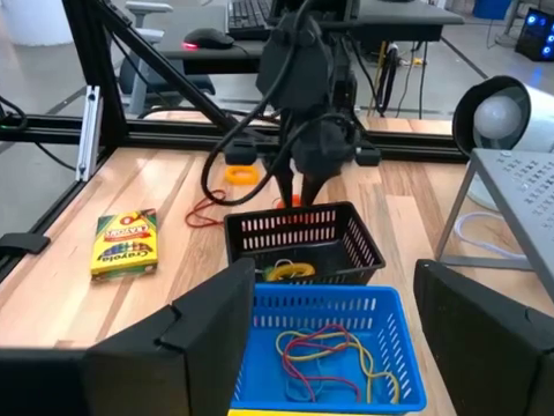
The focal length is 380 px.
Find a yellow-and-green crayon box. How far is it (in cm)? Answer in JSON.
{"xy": [126, 243], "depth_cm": 44.9}
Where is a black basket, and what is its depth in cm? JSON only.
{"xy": [315, 235], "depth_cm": 46.1}
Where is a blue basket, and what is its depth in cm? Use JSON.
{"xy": [292, 306], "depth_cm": 35.6}
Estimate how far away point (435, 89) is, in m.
3.282
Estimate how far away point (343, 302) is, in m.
0.354
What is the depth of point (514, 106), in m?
0.482
